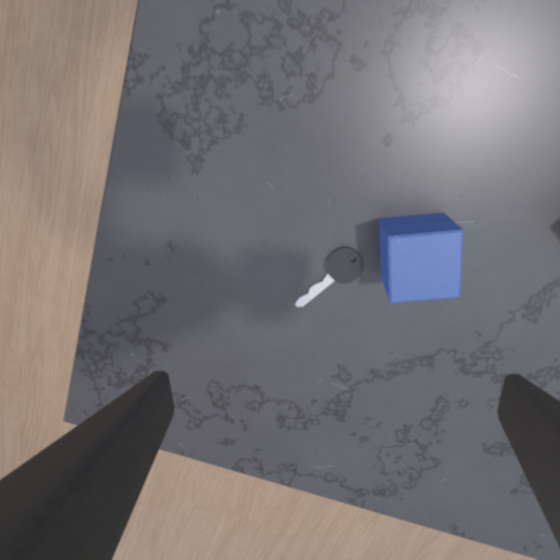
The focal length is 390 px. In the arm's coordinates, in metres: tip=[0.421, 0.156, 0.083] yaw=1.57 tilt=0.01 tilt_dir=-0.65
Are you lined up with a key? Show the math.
Key: at (336, 272)
Going straight down, the gripper lands at: (331, 232)
Error right in the image ≈ 0.004 m
Error up in the image ≈ -0.027 m
Image right, in the arm's axes = (cos(yaw), sin(yaw)) = (cos(1.57), sin(1.57)) = (0.001, 1.000)
Image up, in the arm's axes = (-sin(yaw), cos(yaw)) = (-1.000, 0.001)
Move = error right × image right + error up × image up = 0.004 × (0.001, 1.000) + (-0.027) × (-1.000, 0.001) = (0.027, 0.004) m
Target = tip + move = (0.421, 0.156) + (0.027, 0.004) = (0.448, 0.160) m
Distance to move = √(0.027² + 0.004²) = 0.027 m
Lined up (within 0.02 m)? 0.027 ≥ 0.02, so no
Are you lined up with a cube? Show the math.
Cube: at (421, 257)
Going straight down, the gripper lands at: (331, 232)
Error right in the image ≈ 0.050 m
Error up in the image ≈ -0.003 m
Image right, in the arm's axes = (cos(yaw), sin(yaw)) = (cos(1.57), sin(1.57)) = (0.001, 1.000)
Image up, in the arm's axes = (-sin(yaw), cos(yaw)) = (-1.000, 0.001)
Move = error right × image right + error up × image up = 0.050 × (0.001, 1.000) + (-0.003) × (-1.000, 0.001) = (0.003, 0.050) m
Target = tip + move = (0.421, 0.156) + (0.003, 0.050) = (0.424, 0.206) m
Distance to move = √(0.003² + 0.050²) = 0.050 m
Lined up (within 0.02 m)? 0.050 ≥ 0.02, so no
